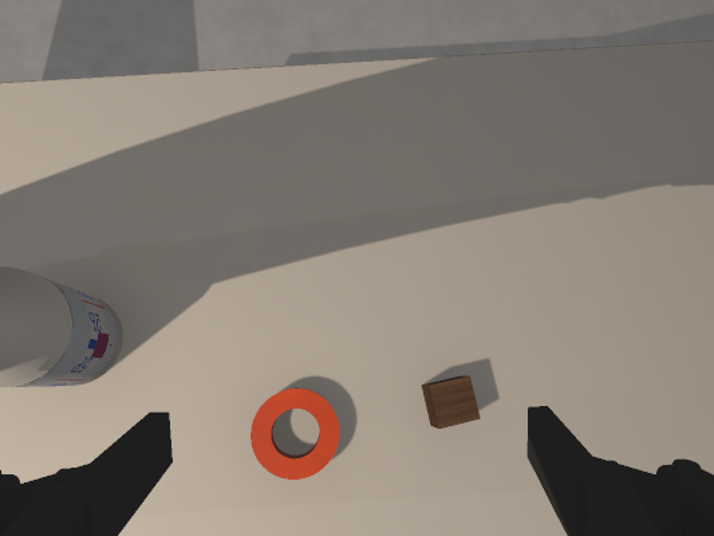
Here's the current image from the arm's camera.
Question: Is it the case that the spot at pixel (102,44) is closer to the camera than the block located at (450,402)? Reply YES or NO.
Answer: NO

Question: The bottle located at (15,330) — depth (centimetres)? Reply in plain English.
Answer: The distance between the lens and the bottle located at (15,330) is 29.7 cm.

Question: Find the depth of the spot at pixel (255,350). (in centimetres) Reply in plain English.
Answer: The estimated depth of the spot at pixel (255,350) from the camera is 42.8 cm.

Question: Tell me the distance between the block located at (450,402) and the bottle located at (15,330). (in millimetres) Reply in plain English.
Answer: The block located at (450,402) and the bottle located at (15,330) sit about 257 mm from each other.

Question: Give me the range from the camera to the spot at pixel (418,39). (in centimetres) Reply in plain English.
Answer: From the viewpoint of this photo, the spot at pixel (418,39) is 126.0 cm away.

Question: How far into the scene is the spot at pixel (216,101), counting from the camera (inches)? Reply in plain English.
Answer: The spot at pixel (216,101) sits 18.1 in from the camera.

